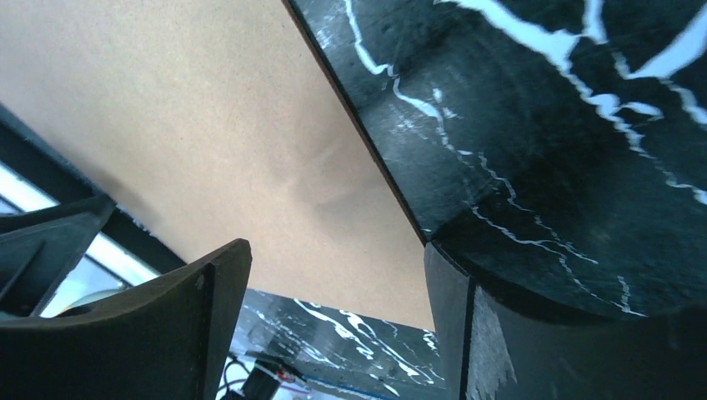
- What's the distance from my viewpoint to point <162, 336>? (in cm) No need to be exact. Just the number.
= 8
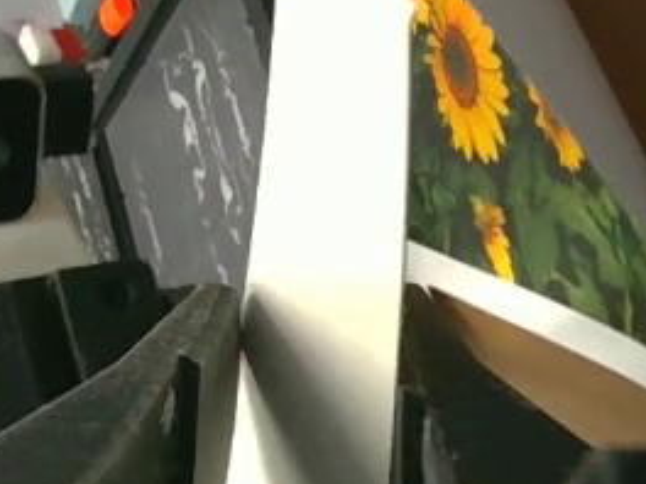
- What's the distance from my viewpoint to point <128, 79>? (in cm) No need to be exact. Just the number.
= 77
